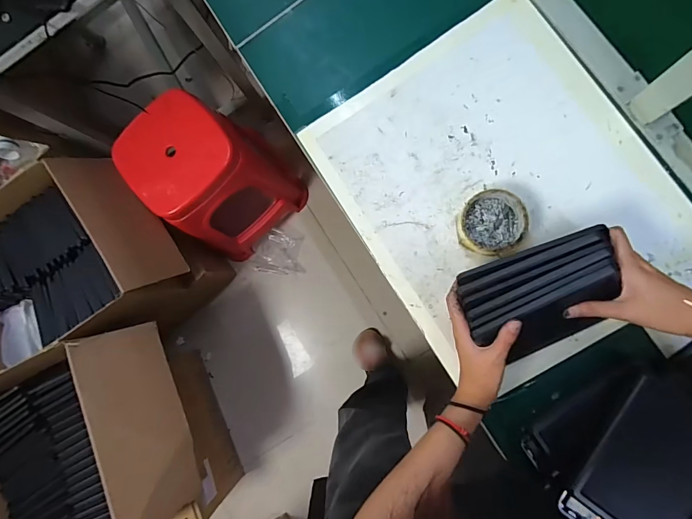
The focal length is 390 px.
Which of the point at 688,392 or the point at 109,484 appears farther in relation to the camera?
the point at 109,484

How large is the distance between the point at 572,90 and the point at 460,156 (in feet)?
0.577

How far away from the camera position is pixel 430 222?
22.33 inches

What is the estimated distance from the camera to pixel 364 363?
50.76 inches

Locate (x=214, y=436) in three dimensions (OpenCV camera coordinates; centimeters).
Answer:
(-42.4, 57.1, 124.9)

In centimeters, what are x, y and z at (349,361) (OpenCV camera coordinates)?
(1.2, 35.3, 135.0)

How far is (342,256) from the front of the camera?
136.3 cm

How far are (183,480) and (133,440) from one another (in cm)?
15.7

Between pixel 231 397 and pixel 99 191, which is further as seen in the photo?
pixel 231 397

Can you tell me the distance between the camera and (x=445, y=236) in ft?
1.847

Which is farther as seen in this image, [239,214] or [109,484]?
[239,214]

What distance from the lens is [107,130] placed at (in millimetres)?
1166

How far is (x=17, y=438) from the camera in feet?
3.089

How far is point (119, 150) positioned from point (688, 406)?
44.97 inches

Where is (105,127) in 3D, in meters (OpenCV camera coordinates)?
(-0.733, -0.402, 1.161)

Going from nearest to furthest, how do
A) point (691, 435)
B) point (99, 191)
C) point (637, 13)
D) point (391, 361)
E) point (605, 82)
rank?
point (691, 435), point (605, 82), point (637, 13), point (99, 191), point (391, 361)

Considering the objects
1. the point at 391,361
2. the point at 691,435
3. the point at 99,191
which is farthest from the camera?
the point at 391,361

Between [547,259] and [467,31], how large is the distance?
0.364 meters

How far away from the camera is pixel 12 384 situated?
0.863 m

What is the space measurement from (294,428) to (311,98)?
114.4 cm

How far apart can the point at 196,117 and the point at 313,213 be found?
52.0cm

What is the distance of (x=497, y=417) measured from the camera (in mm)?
548

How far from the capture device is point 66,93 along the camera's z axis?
1026mm
